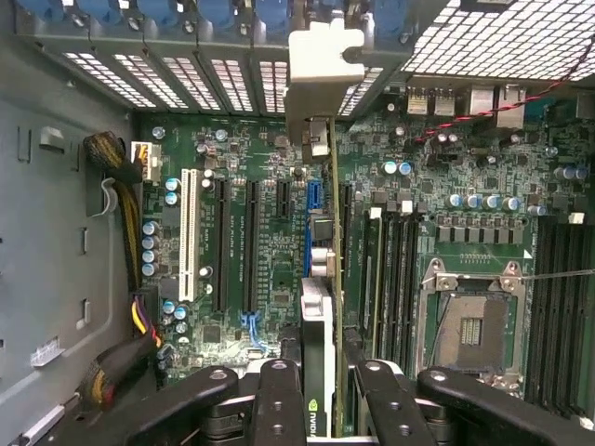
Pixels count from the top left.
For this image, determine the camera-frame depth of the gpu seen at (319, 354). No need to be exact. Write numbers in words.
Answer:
one hundred thirty millimetres
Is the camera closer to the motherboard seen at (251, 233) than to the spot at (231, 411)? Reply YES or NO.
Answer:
NO
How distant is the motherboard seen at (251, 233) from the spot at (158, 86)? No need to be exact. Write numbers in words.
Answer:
one hundred four millimetres
